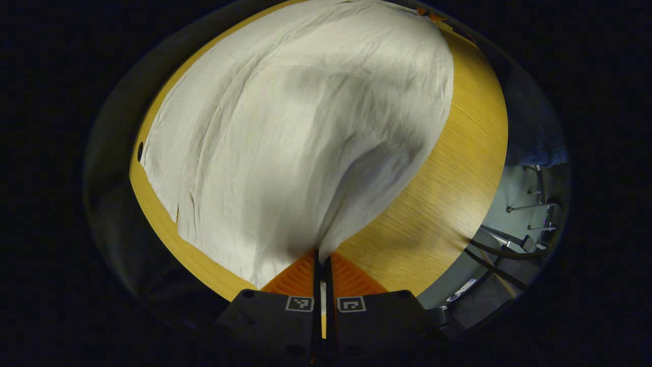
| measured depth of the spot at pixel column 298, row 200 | 0.126m. |
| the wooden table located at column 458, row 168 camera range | 0.112m. |
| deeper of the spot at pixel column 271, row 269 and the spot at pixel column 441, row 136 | The spot at pixel column 271, row 269. |
